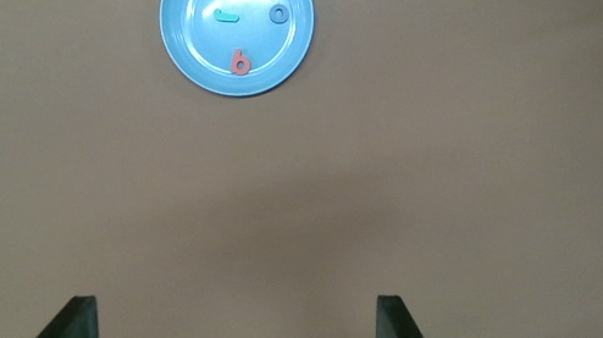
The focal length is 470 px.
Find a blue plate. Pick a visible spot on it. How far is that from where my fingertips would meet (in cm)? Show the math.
Where the fingertips would meet: pixel (238, 306), depth ≈ 16.4 cm
Blue plate: pixel (236, 12), depth ≈ 62.1 cm
Ahead = object depth - fingertip depth = 62.1 - 16.4 = 45.7 cm
Right of the fingertips ≈ -3.2 cm
Down from the fingertips ≈ -21.3 cm
Total distance = sqrt(ahead^2 + right^2 + down^2) = sqrt(45.7^2 + (-3.2)^2 + (-21.3)^2) = 50.5 cm
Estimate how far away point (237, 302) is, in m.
0.686
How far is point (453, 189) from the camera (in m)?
0.662
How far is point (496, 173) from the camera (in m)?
0.659
